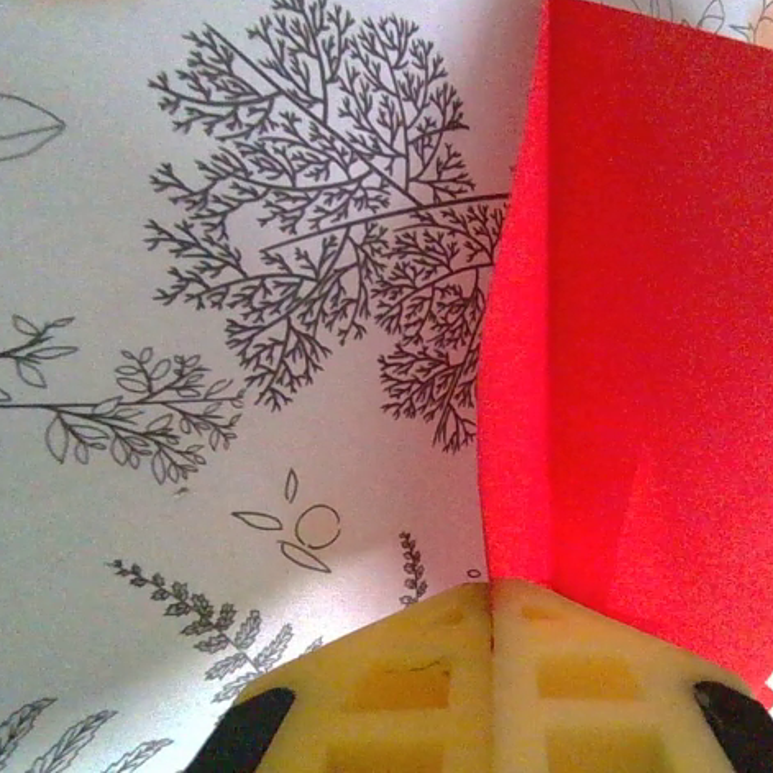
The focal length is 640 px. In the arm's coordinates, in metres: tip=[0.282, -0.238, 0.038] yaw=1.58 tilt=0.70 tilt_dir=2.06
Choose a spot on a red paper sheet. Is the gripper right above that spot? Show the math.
Red paper sheet: at (744, 330)
Going straight down, the gripper lands at: (415, 561)
Offset right in the image: about 0.048 m
Offset up in the image: about 0.039 m
Image right, in the arm's axes = (cos(yaw), sin(yaw)) = (cos(1.58), sin(1.58)) = (-0.009, 1.000)
Image up, in the arm's axes = (-sin(yaw), cos(yaw)) = (-1.000, -0.009)
Move = offset right * image right + offset up * image up = 0.048 * (-0.009, 1.000) + 0.039 * (-1.000, -0.009) = (-0.039, 0.048) m
New position = tip + move = (0.282, -0.238) + (-0.039, 0.048) = (0.243, -0.190) m
Distance to move = sqrt((-0.039)^2 + 0.048^2) = 0.062 m
Lined up (within 0.02 m)? 0.062 >= 0.02, so no
